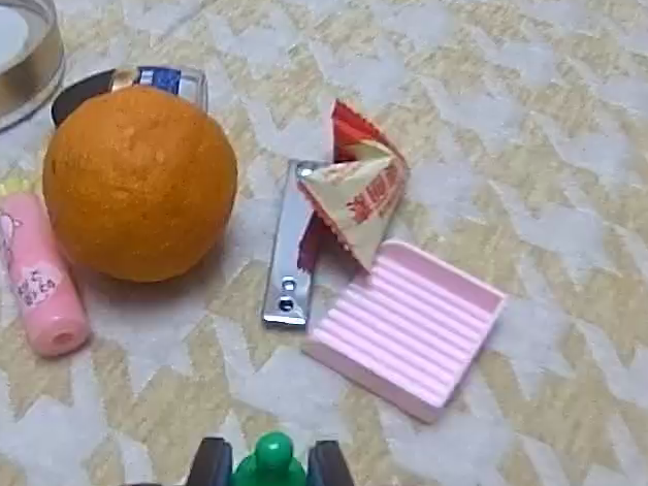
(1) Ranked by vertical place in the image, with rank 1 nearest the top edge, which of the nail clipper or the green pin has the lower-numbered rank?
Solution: the nail clipper
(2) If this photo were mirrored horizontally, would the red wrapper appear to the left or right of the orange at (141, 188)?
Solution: left
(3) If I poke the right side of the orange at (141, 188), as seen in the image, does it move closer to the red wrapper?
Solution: no
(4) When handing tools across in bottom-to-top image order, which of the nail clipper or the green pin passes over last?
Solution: the nail clipper
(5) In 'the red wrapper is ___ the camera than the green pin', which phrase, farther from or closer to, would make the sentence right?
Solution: farther from
